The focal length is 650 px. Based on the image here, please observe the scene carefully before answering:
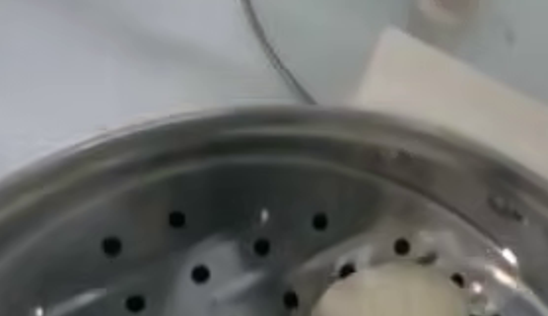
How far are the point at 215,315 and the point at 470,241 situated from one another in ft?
0.35

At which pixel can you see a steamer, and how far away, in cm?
(379, 151), 25.2 cm

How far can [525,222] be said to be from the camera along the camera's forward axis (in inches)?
9.48

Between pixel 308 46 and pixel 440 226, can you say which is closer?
pixel 440 226

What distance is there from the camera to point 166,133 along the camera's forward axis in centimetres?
25.2

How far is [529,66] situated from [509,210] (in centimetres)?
23.3

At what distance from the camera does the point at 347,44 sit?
0.43 metres

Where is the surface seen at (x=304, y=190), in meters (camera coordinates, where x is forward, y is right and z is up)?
(0.263, 0.013, -0.013)

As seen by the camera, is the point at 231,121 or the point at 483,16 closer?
the point at 231,121

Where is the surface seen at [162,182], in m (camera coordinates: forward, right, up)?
(0.260, -0.042, -0.010)

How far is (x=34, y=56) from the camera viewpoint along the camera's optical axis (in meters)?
0.40

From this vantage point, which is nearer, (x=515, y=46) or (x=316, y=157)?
(x=316, y=157)

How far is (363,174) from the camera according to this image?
0.849ft

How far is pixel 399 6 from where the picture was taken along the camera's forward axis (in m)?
0.43

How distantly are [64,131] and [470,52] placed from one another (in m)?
0.26

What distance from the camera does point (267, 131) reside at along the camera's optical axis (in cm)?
25.4

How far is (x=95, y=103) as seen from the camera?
0.40 m

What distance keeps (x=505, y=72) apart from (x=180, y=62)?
21.8 cm
